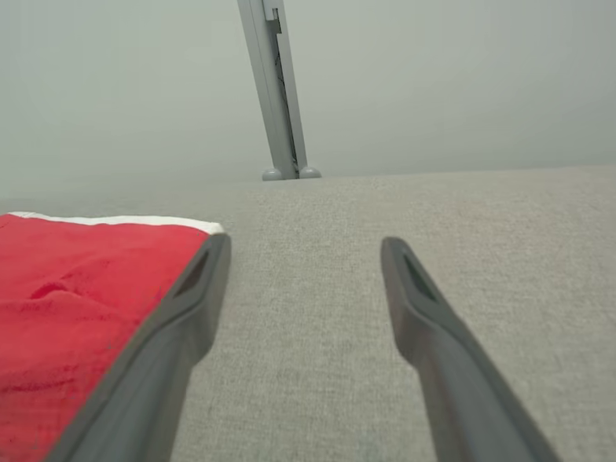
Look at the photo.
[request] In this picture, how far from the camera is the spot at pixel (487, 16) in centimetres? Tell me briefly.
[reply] The depth of the spot at pixel (487, 16) is 50.9 centimeters.
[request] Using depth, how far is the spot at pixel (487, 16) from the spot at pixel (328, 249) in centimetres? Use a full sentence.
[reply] The spot at pixel (487, 16) and the spot at pixel (328, 249) are 44.3 centimeters apart.
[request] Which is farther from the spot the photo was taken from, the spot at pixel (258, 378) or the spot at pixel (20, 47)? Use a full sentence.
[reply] In this photo, of the spot at pixel (258, 378) and the spot at pixel (20, 47), the more distant one is the spot at pixel (20, 47).
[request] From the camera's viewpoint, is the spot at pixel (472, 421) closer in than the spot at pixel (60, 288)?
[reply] Yes.
